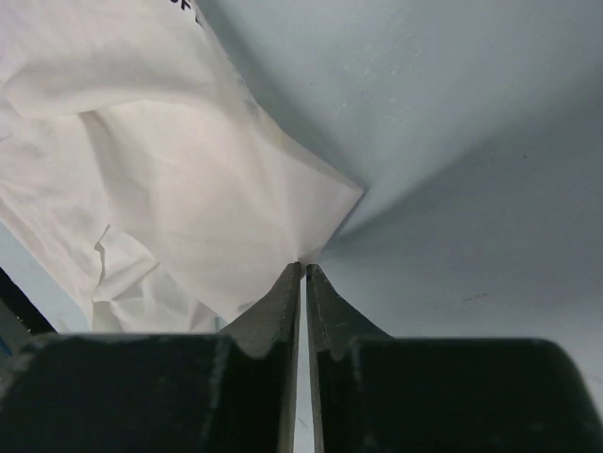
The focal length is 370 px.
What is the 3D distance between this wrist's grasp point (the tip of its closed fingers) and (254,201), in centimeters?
3.6

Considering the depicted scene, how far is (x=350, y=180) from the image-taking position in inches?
5.56

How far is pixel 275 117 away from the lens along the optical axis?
5.67 inches

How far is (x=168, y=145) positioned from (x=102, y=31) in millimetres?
56

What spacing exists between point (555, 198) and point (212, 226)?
0.454 feet

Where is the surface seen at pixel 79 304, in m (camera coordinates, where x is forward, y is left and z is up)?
(0.260, 0.158, -0.057)

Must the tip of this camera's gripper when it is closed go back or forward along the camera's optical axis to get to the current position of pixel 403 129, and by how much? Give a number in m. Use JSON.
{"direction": "back", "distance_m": 0.023}

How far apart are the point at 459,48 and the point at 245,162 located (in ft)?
0.294

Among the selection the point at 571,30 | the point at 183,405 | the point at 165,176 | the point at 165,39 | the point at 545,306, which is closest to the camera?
the point at 183,405

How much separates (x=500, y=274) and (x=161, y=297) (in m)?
0.175

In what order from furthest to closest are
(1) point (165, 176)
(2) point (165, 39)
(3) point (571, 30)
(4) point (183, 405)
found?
(1) point (165, 176) > (2) point (165, 39) > (3) point (571, 30) > (4) point (183, 405)

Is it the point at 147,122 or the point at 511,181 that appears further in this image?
the point at 147,122

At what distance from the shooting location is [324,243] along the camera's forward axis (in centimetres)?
15.5

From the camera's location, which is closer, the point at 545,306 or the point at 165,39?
the point at 545,306

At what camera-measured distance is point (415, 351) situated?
1.34 inches

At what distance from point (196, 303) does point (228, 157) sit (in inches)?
3.47

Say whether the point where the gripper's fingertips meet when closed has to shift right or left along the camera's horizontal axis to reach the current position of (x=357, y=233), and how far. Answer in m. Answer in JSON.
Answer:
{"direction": "right", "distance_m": 0.023}

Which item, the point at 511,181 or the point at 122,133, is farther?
the point at 122,133

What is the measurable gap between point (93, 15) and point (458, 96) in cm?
15.6

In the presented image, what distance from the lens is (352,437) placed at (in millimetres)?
33

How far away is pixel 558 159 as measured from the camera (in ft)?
0.363

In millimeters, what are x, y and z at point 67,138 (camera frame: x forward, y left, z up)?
(198, 127, 46)

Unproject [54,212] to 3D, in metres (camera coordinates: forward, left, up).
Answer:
(0.230, 0.156, 0.007)

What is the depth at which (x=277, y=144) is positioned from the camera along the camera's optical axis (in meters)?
0.146

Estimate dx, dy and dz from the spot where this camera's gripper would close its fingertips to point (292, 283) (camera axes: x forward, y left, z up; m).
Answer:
(-0.031, 0.002, -0.002)

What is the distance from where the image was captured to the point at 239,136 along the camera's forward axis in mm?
152

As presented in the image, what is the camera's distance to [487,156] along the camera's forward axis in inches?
4.66
